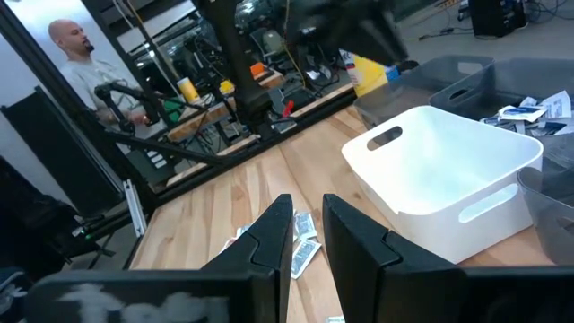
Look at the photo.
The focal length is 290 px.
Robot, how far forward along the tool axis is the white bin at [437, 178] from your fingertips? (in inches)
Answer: About 10.4in
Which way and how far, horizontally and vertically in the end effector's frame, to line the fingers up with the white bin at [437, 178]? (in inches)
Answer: Right by 7.5in, down by 4.0in
